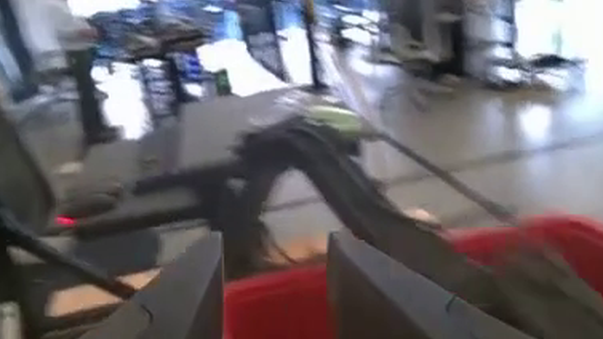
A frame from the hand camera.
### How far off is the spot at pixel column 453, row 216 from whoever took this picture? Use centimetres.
Looks like 280.6 centimetres.

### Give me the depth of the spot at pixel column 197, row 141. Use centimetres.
Roughly 129.8 centimetres.

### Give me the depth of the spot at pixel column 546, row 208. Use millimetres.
2744 millimetres, roughly.

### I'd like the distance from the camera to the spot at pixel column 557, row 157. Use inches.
Approximately 128.9 inches.

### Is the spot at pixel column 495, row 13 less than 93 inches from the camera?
no

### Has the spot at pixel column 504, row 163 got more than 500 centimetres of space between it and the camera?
no

